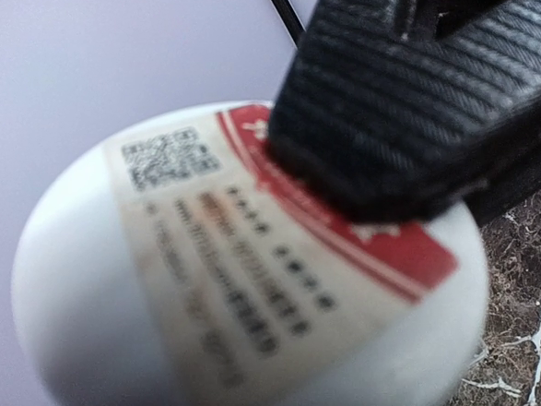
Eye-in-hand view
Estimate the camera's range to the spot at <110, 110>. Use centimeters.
54

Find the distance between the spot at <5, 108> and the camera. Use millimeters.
414

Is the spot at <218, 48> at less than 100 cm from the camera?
yep

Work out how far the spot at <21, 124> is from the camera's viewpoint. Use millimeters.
439

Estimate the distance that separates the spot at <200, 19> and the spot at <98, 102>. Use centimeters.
31

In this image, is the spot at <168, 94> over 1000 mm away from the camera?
nope

